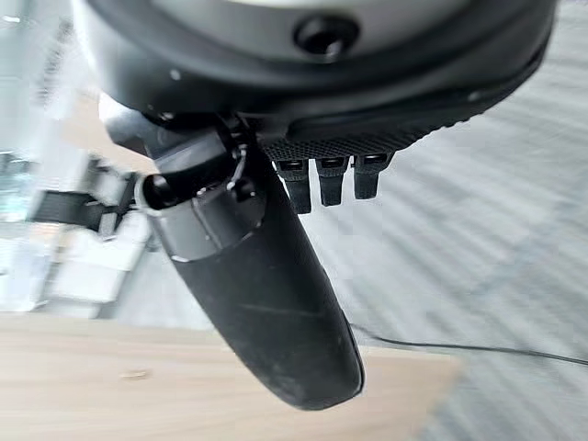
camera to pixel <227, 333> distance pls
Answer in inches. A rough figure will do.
Estimated at 3 in.

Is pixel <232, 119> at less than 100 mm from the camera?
yes

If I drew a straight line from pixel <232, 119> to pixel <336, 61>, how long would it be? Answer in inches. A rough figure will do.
roughly 1 in

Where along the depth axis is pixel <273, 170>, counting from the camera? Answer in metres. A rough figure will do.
Around 0.06 m.

